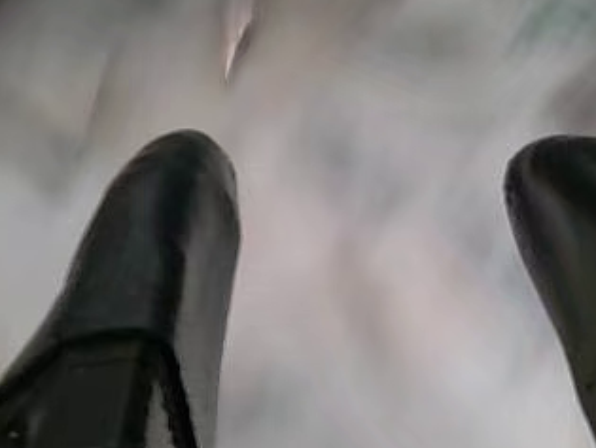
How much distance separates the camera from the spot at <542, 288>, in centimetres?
The depth is 9.4 cm.
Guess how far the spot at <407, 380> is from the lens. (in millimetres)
The spot at <407, 380> sits about 843 mm away.
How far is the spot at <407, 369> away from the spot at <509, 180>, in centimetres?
That's roughly 76.3 cm.
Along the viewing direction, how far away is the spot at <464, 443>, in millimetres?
It's 806 mm away.
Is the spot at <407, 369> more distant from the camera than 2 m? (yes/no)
No.
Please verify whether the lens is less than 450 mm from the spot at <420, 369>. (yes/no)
No.
